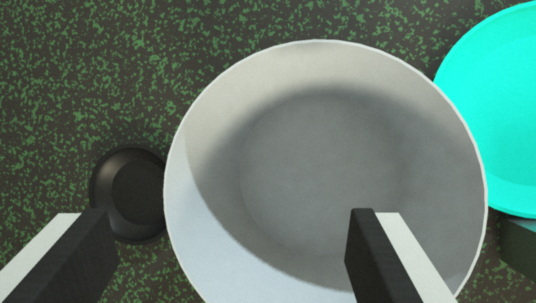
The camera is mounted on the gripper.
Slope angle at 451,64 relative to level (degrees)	29
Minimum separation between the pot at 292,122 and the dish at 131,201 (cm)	4.7
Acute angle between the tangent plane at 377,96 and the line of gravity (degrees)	5
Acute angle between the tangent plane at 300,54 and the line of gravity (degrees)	1
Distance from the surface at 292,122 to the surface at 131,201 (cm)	16.6
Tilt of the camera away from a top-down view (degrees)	11
